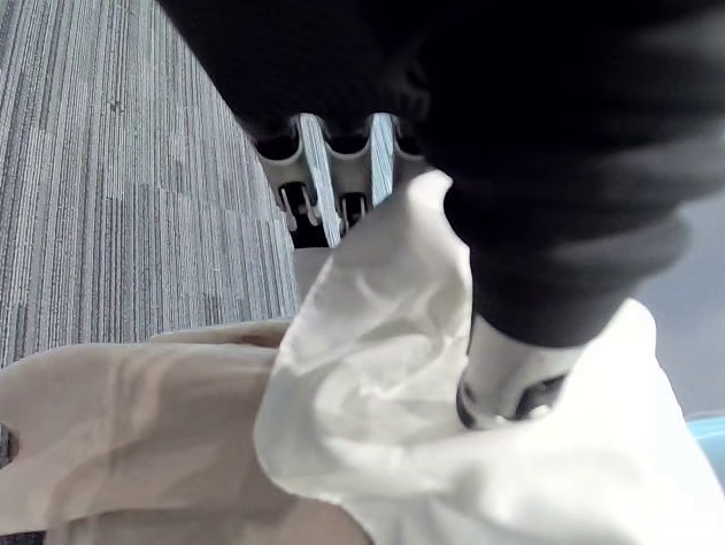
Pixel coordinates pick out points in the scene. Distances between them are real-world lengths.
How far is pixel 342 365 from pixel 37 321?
0.618 metres

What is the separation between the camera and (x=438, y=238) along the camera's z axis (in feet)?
0.406

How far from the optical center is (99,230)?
0.630m

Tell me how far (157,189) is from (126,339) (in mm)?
321

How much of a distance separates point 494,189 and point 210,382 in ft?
0.642

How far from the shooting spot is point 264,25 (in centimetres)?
6.1

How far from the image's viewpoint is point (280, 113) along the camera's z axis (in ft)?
0.275

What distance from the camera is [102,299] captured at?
1.945 ft

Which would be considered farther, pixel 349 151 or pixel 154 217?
pixel 154 217

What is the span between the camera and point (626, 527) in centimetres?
9.9

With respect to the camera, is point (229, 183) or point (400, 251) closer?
point (400, 251)

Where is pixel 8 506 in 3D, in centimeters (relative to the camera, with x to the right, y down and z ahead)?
(-20.2, 13.4, 19.6)

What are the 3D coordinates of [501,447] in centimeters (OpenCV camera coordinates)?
(3.9, 5.0, 9.6)

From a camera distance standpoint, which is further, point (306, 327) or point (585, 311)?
point (306, 327)

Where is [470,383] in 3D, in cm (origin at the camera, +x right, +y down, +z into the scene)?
(2.8, 2.9, 8.8)

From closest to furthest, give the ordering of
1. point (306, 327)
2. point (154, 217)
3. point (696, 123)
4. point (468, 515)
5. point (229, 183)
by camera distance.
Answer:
point (696, 123), point (468, 515), point (306, 327), point (154, 217), point (229, 183)

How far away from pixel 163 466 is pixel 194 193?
73.7 centimetres

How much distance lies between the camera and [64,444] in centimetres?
20.7

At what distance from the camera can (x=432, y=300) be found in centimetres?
12.2

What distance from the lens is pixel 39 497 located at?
0.640 ft

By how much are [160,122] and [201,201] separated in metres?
0.193

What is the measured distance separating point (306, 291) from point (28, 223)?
0.641 metres

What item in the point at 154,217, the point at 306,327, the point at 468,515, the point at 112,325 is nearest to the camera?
the point at 468,515
